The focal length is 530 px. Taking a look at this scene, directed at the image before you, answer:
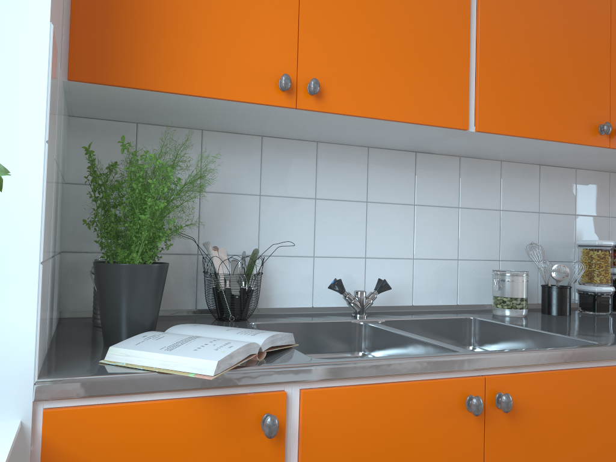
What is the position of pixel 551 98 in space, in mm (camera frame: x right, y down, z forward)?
(782, -381, 1604)

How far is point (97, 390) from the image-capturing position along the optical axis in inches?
33.1

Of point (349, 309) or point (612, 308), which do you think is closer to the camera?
point (349, 309)

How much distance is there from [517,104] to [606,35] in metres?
0.44

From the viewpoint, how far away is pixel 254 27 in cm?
127

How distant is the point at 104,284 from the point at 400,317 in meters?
0.93

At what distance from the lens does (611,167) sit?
207cm

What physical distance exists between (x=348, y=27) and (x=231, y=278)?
75cm

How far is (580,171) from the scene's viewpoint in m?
2.13

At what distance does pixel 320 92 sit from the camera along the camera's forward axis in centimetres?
133

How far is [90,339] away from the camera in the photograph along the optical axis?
3.73 ft

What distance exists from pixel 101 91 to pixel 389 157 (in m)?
0.98

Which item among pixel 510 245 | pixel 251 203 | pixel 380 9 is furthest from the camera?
pixel 510 245

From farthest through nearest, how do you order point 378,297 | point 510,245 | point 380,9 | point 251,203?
point 510,245 → point 378,297 → point 251,203 → point 380,9

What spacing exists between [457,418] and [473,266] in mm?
939

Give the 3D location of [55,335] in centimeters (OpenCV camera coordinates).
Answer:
(-52, 24, 117)

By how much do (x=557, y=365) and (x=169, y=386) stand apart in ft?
2.82

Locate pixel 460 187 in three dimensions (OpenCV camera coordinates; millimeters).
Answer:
(606, -133, 1916)

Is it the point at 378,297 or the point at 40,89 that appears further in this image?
the point at 378,297

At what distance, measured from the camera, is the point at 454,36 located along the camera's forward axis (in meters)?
1.48

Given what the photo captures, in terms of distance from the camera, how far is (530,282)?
202 cm

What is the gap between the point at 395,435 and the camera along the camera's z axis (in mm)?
1030

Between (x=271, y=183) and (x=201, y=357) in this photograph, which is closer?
(x=201, y=357)
